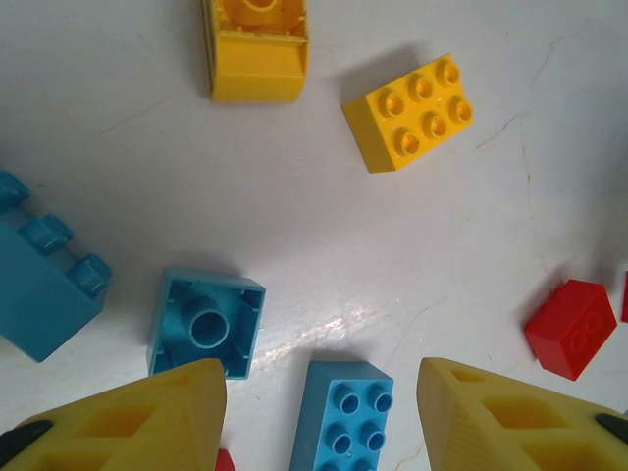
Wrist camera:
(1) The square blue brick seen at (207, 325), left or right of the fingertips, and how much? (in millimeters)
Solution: Left: 37 millimeters.
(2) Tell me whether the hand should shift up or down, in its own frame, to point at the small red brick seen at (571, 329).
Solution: Down.
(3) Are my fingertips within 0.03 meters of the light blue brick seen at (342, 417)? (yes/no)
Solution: No.
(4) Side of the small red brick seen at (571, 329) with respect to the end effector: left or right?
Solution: Right.
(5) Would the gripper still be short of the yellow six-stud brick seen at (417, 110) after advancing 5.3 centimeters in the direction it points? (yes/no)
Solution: Yes.
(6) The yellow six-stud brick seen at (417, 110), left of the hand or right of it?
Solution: Right.
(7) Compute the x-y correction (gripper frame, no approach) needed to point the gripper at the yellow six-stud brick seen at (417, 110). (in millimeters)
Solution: Right: 39 millimeters, up: 50 millimeters.
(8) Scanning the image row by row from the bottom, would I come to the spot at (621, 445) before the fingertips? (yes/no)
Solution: Yes.
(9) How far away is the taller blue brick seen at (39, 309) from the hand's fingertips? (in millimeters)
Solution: Roughly 72 millimeters.
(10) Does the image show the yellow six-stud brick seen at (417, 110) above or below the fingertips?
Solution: Above.
